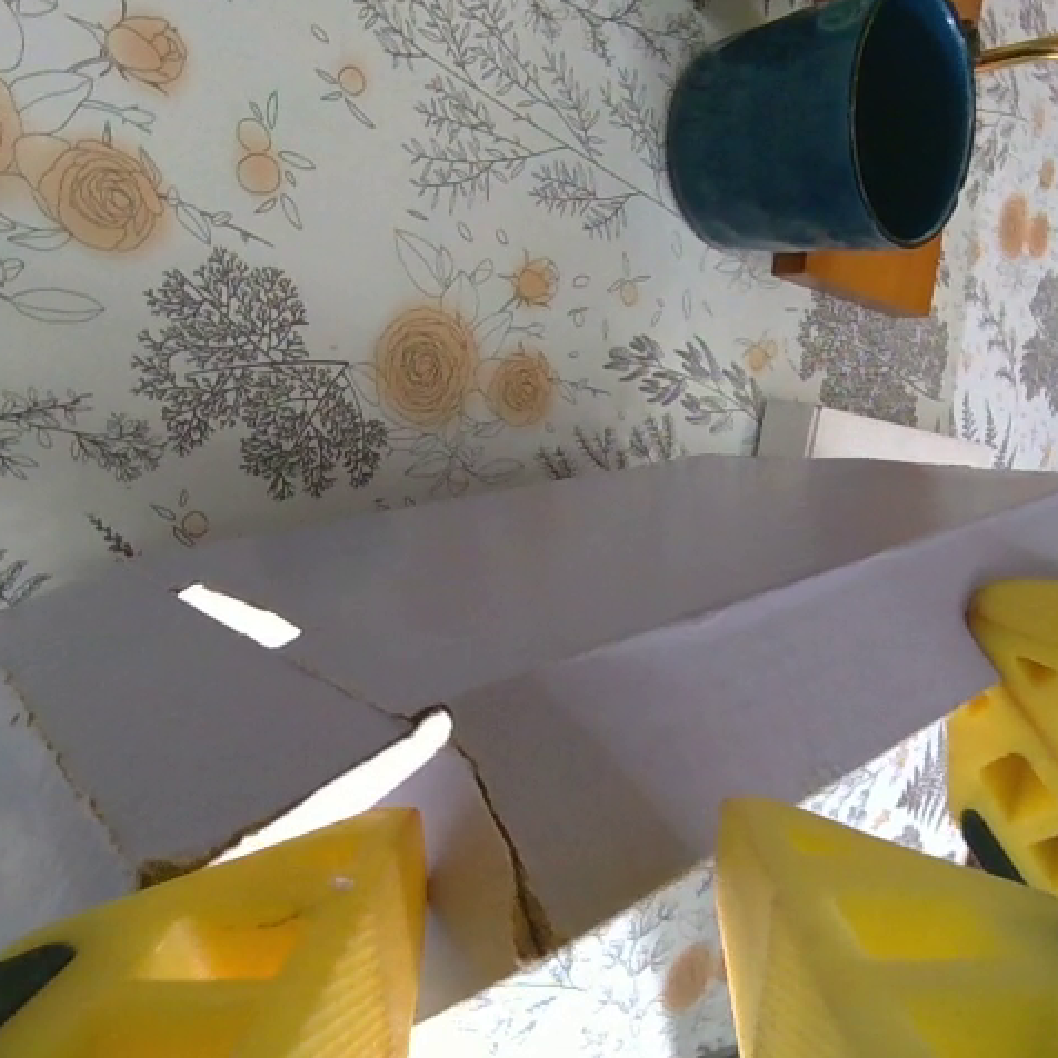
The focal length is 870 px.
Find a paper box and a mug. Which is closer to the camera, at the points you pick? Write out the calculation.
Paper box: pixel (650, 643), depth ~ 11.4 cm
Mug: pixel (823, 125), depth ~ 28.7 cm
Comparison: 11.4 < 28.7
Closer: paper box
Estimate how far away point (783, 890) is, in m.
0.070
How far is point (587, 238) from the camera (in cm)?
32.8
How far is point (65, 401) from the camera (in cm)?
22.5
